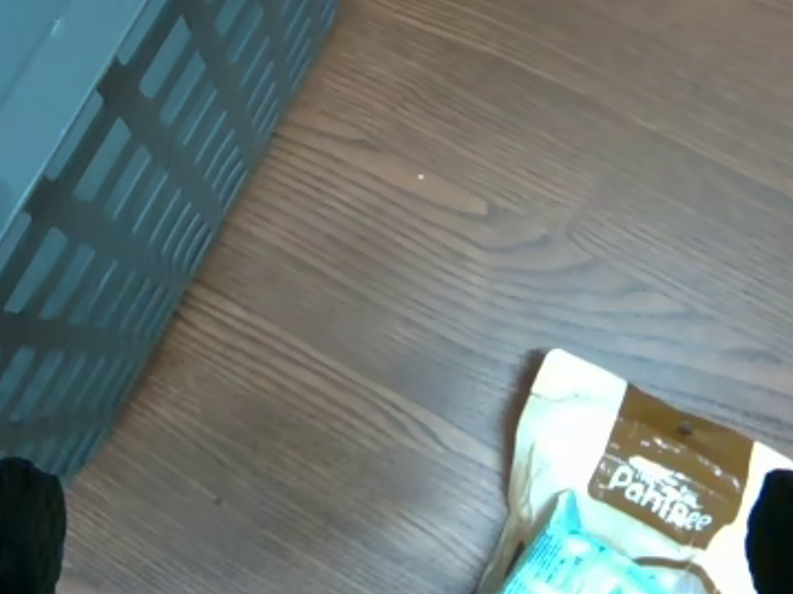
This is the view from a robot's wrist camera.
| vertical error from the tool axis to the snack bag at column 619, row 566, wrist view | down 20.1cm |
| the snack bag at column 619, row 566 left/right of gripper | right |
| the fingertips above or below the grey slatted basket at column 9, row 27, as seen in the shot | below |
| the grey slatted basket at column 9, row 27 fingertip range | 43.0cm |
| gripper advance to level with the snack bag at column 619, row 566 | 15.8cm |
